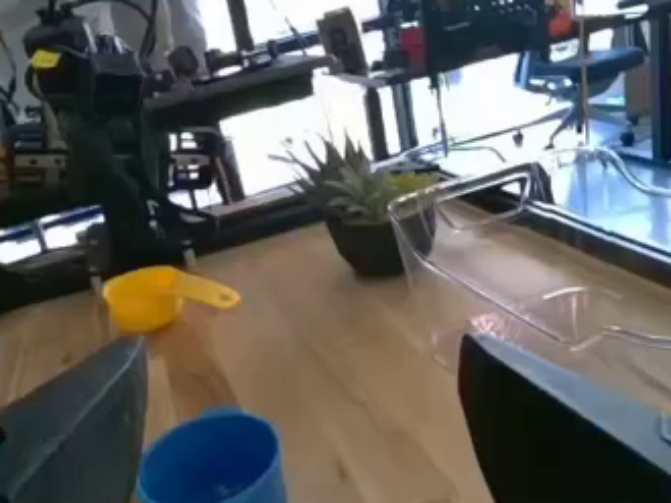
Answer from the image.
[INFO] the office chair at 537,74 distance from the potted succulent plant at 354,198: 3.451 metres.
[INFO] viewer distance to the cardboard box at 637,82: 3.651 metres.
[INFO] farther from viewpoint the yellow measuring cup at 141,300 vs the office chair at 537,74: The office chair.
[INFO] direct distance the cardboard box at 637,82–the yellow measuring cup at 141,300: 3.925 metres.
